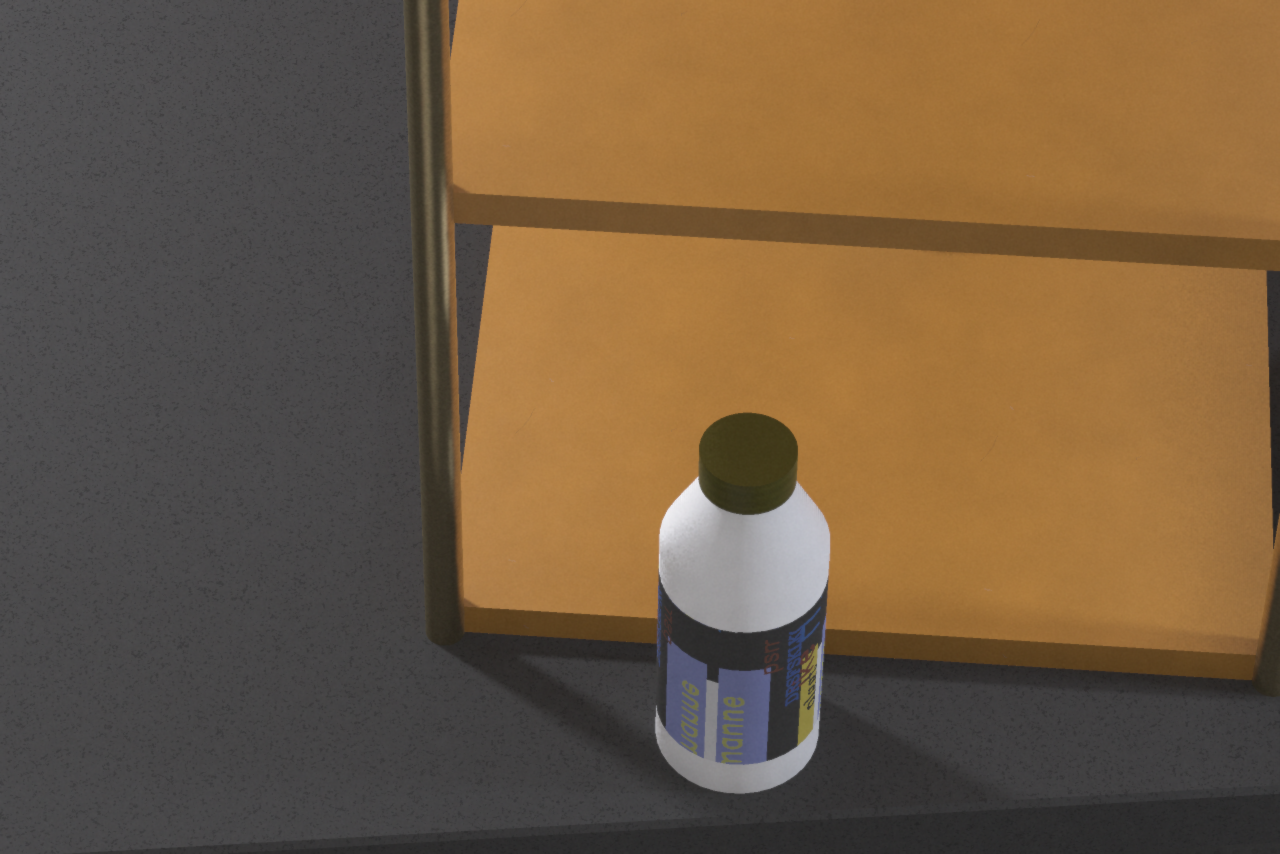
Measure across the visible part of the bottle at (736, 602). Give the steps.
Physical span: about 5.2 cm
Edge pixels: (658, 600), (826, 605)
Span in the image = sqrt((826 - 658)^2 + (605 - 600)^2) = 168 px
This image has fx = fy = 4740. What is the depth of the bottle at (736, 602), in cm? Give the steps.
Distance = focal length * physical span / span in the image = 4740 * 5.2 / 168 = 146.7 cm
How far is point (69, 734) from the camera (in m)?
1.528
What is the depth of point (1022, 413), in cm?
160.8
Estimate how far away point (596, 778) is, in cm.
151.8
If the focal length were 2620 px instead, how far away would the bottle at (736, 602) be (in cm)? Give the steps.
Distance = focal length * physical span / span in the image = 2620 * 5.2 / 168 = 81.1 cm
